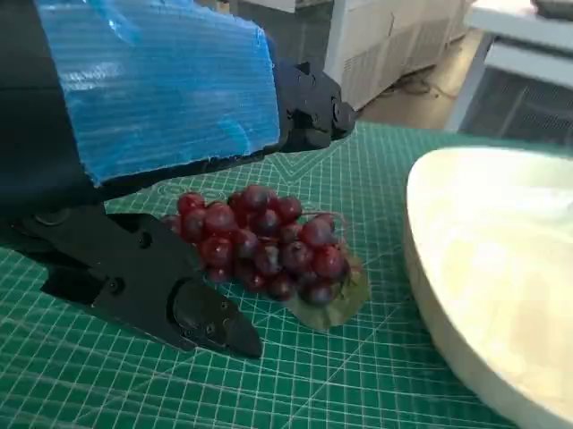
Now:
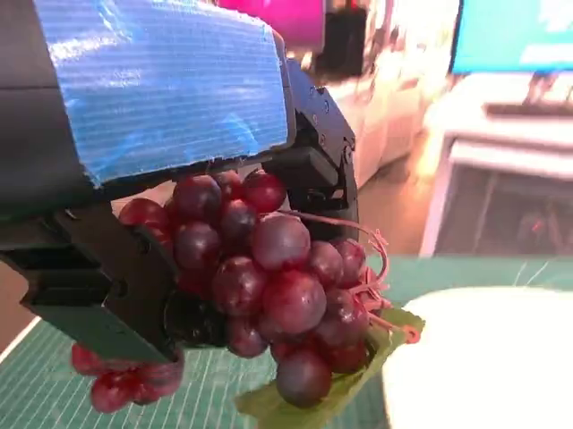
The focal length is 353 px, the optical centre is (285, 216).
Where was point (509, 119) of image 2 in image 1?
[561, 21]
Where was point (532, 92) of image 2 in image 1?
out of view
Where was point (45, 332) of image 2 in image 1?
hidden
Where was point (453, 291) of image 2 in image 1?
[476, 150]
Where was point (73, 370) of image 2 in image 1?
hidden
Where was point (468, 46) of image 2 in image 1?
out of view
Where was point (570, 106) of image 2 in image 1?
out of view
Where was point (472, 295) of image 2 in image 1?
[493, 156]
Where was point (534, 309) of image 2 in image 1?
[550, 175]
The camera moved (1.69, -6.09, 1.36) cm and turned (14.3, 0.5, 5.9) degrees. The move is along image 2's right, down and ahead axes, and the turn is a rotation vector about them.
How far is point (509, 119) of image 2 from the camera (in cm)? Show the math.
Match in image 1: (561, 21)
Lens distortion: small
With the camera's turn undone = (561, 21) rotated by (-14.3, -0.5, -5.9) degrees = (513, 101)
Shift in y = 101 - 119 = -18 px
Pixels from centre = 101 - 216 = -115 px
Depth = (focal length × move down - pixels from centre × move ahead) / shift = (353 × (-6.09) - (-115) × 1.36) / (-18) = (-2149.77 - (-156.4)) / (-18) = -1993.37 / (-18) = 110.7 cm
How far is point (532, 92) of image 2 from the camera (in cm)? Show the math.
Match in image 1: out of view, so can't triangulate
Estimated depth ≈ 117.7 cm
